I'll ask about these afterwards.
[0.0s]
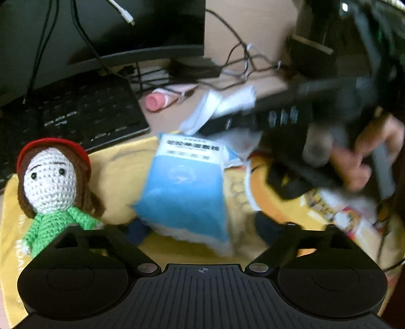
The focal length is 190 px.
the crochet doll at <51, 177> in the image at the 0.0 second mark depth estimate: 11.1 cm
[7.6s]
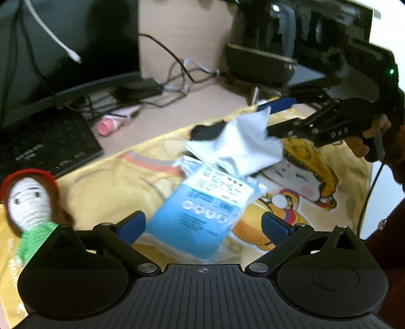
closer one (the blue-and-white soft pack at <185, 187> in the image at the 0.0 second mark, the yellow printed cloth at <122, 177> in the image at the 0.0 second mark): the blue-and-white soft pack
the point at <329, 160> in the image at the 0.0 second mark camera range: 15.0 cm
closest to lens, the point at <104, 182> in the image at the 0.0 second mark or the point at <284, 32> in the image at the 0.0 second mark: the point at <104, 182> in the image at the 0.0 second mark
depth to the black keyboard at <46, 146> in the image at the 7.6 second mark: 21.1 cm
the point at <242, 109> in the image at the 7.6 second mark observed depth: 43.2 cm
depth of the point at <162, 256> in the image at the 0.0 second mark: 13.7 cm
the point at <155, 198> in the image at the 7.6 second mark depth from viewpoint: 21.7 cm
